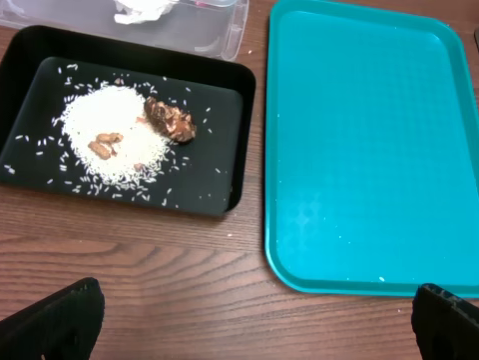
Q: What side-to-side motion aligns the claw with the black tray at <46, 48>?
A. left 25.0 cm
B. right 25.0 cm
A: A.
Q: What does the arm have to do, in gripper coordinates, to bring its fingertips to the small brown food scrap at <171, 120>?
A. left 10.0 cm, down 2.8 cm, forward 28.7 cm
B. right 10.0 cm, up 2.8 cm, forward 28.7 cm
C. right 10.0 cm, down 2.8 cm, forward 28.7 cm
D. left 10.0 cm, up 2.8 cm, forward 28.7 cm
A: A.
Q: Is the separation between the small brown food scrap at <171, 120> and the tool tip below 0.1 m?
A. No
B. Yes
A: A.
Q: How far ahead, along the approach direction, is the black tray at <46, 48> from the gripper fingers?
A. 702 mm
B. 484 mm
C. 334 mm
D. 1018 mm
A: C.
